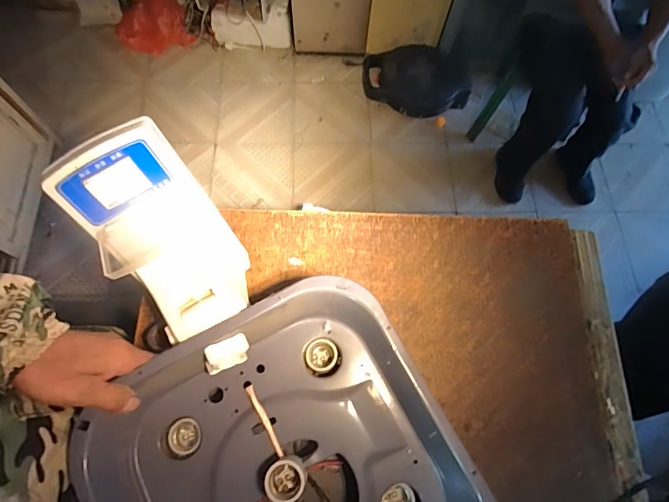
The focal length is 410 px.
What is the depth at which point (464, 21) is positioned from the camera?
147.3cm

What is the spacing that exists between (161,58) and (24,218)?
727 mm

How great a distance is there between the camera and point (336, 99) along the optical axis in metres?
1.563

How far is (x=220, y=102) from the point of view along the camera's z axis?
1491mm

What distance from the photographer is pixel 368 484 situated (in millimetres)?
416

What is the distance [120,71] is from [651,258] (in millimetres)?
2012

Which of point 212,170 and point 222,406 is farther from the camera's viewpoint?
point 212,170

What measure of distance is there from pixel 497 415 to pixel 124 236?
1.576 ft

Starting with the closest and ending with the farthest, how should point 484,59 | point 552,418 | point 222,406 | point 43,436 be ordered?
point 43,436, point 222,406, point 552,418, point 484,59

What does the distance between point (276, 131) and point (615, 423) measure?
4.310 feet

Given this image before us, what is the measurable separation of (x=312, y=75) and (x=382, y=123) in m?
0.330

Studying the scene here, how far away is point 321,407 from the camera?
44.0cm

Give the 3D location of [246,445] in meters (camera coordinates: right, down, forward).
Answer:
(-0.090, 0.201, 0.420)

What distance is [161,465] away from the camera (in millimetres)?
427

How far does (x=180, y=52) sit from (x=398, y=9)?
2.647ft

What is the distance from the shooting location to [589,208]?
148.8cm

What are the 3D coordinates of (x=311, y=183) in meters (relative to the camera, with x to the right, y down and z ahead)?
(-0.083, -0.239, 1.439)

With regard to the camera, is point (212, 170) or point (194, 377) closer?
point (194, 377)

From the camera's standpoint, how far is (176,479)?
1.386 feet

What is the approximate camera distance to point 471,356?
20.61 inches

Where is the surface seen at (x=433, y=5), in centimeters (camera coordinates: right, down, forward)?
(34.3, -85.4, 141.4)

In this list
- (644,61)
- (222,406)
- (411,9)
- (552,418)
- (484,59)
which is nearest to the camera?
(222,406)

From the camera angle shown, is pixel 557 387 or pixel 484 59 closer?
pixel 557 387
